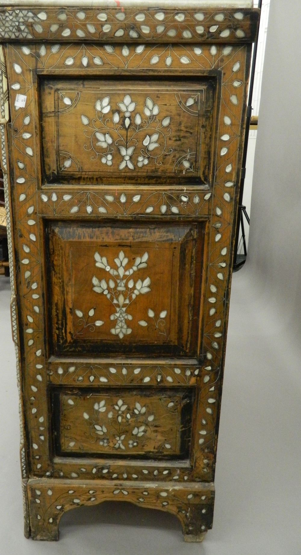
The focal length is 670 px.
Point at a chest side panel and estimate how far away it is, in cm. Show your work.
Position in the image: (124, 250)
Edge pixels: (120, 473), (127, 46)
Apparent span = sqrt((127 - 120)^2 + (473 - 46)^2) = 427 px
Actual span: about 100.1 cm
Distance from the camera = focal length * actual span / apparent span = 670 * 100.1 / 427 = 157.1 cm
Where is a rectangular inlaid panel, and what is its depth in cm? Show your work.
Position in the image: (128, 130)
Edge pixels: (42, 130), (211, 130)
Apparent span = 211 - 42 = 169 px
Actual span: about 37.7 cm
Distance from the camera = focal length * actual span / apparent span = 670 * 37.7 / 169 = 149.5 cm
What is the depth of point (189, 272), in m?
1.606
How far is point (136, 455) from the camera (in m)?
1.733
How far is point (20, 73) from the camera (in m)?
1.468
